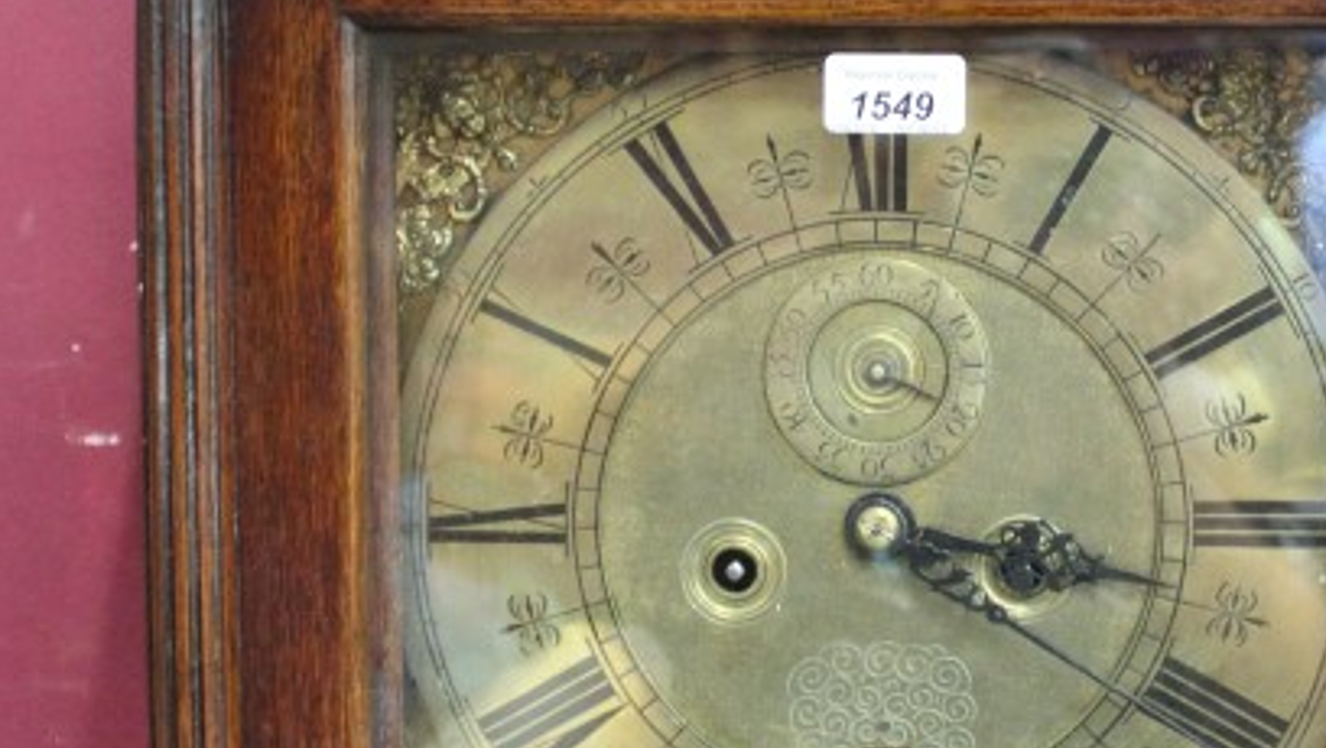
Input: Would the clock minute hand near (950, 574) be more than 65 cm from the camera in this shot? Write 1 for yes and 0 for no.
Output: 1
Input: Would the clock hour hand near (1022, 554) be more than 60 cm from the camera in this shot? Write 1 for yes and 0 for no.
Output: 1
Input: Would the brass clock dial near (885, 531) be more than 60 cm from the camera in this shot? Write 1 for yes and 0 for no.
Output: 1
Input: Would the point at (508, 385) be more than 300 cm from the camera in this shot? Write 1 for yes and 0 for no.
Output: 0
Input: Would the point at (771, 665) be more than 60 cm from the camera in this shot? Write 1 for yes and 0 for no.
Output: 1
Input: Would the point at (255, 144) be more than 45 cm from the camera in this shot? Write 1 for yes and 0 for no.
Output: 1
